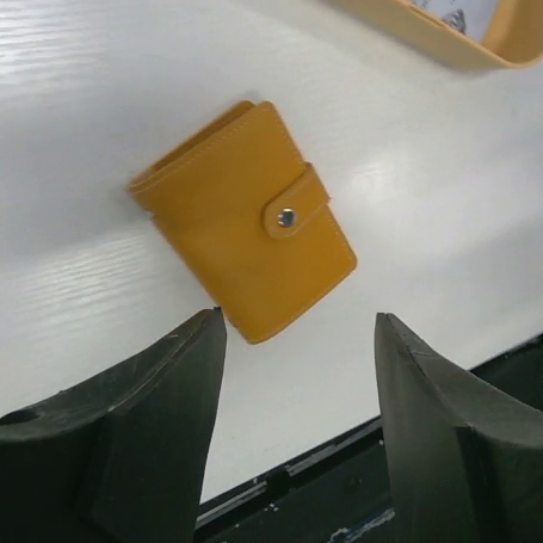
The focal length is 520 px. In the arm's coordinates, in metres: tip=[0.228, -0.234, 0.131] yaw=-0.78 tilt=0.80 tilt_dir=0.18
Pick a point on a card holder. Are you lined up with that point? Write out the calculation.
Card holder: pixel (234, 196)
Where the gripper would land if lowered straight down: (191, 244)
Gap right in the image: about 0.021 m
Gap up in the image: about 0.022 m
Image right, in the arm's axes = (cos(yaw), sin(yaw)) = (cos(-0.78), sin(-0.78)) = (0.711, -0.703)
Image up, in the arm's axes = (-sin(yaw), cos(yaw)) = (0.703, 0.711)
Move = gap right * image right + gap up * image up = 0.021 * (0.711, -0.703) + 0.022 * (0.703, 0.711) = (0.030, 0.001) m
Target = tip + move = (0.228, -0.234) + (0.030, 0.001) = (0.258, -0.233) m
Distance to move = sqrt(0.030^2 + 0.001^2) = 0.030 m
Lined up (within 0.02 m)? 0.030 >= 0.02, so no
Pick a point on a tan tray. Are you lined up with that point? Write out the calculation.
Tan tray: pixel (530, 14)
Where the gripper would land if lowered straight down: (191, 244)
Gap right in the image: about 0.213 m
Gap up in the image: about 0.118 m
Image right, in the arm's axes = (cos(yaw), sin(yaw)) = (cos(-0.78), sin(-0.78)) = (0.711, -0.703)
Image up, in the arm's axes = (-sin(yaw), cos(yaw)) = (0.703, 0.711)
Move = gap right * image right + gap up * image up = 0.213 * (0.711, -0.703) + 0.118 * (0.703, 0.711) = (0.234, -0.066) m
Target = tip + move = (0.228, -0.234) + (0.234, -0.066) = (0.462, -0.300) m
Distance to move = sqrt(0.234^2 + (-0.066)^2) = 0.243 m
Lined up (within 0.02 m)? 0.243 >= 0.02, so no
